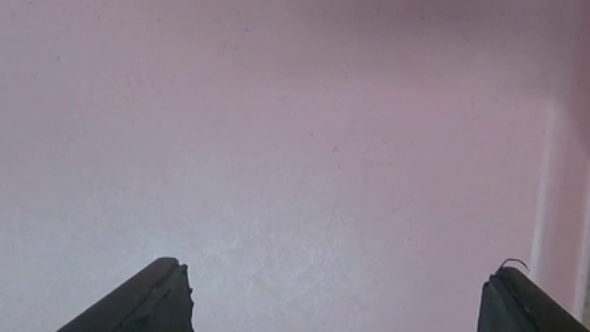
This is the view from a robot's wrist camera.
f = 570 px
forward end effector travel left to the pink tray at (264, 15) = 53 millimeters.
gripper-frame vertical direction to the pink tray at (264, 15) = Up.
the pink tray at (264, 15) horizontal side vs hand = Left.
